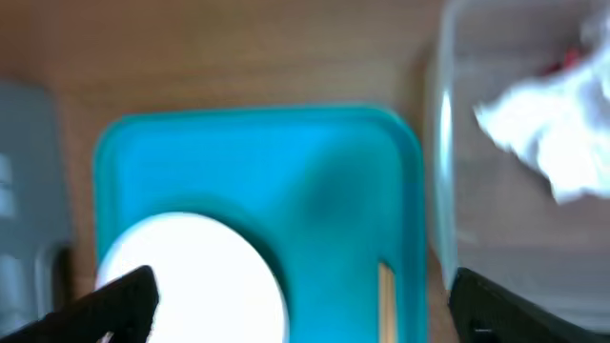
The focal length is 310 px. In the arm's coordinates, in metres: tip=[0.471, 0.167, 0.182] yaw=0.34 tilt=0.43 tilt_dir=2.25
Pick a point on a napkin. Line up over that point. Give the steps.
Napkin: at (552, 143)
Where the gripper would land: (333, 203)
Gap right in the image ≈ 0.163 m
Gap up in the image ≈ 0.053 m
Image right, in the arm's axes = (cos(yaw), sin(yaw)) = (cos(0.34), sin(0.34)) = (0.943, 0.333)
Image up, in the arm's axes = (-sin(yaw), cos(yaw)) = (-0.333, 0.943)
Move = gap right · image right + gap up · image up = 0.163 · (0.943, 0.333) + 0.053 · (-0.333, 0.943) = (0.136, 0.104) m
Target = tip + move = (0.471, 0.167) + (0.136, 0.104) = (0.607, 0.271) m
Length of the move = √(0.136² + 0.104²) = 0.171 m
Lined up before the move (within 0.02 m)? 0.171 ≥ 0.02, so no
